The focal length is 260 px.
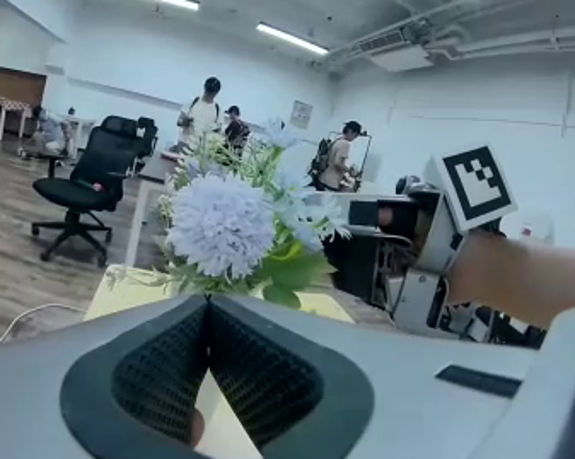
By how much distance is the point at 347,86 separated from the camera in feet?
18.767

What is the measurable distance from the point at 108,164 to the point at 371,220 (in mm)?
2236

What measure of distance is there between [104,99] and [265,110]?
12.112 feet

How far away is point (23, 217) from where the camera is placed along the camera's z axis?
154.7cm

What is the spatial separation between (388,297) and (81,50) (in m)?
6.465

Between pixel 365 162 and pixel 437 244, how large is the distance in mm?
5215

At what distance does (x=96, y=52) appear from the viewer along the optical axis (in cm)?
351.7

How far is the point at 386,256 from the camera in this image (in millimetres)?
242

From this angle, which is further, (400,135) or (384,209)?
(400,135)

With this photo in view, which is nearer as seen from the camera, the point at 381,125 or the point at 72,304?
the point at 72,304

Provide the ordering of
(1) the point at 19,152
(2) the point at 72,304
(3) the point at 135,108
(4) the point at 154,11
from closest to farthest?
(2) the point at 72,304 < (1) the point at 19,152 < (4) the point at 154,11 < (3) the point at 135,108

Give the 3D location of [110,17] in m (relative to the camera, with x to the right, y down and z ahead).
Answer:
(-3.492, -4.405, 3.328)

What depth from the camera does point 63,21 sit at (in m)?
2.622

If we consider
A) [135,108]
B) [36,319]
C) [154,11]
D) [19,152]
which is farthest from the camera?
[135,108]

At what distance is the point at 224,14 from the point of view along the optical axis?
4012 millimetres

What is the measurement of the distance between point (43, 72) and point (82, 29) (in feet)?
4.305

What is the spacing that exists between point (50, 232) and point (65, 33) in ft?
15.562

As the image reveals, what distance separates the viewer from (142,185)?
129.7 centimetres

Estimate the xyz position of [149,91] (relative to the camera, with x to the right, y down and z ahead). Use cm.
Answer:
(-281.8, -289.4, 435.0)

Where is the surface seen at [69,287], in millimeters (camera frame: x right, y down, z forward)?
(-1343, 457, 1291)

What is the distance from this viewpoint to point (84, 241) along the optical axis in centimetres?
176.5

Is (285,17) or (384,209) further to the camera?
(285,17)

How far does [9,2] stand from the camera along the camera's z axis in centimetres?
119.0
